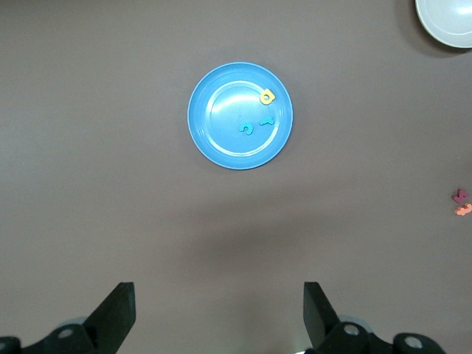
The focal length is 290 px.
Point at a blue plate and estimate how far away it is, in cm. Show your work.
Pixel: (240, 125)
Endpoints: (240, 62), (240, 169)
Apparent size = 169 − 62 = 107 px
True size ≈ 19.8 cm
Distance = focal length × true size / apparent size = 290 × 19.8 / 107 = 53.7 cm
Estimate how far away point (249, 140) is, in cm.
55.8
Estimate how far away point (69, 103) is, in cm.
56.1
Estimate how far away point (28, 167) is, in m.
0.585
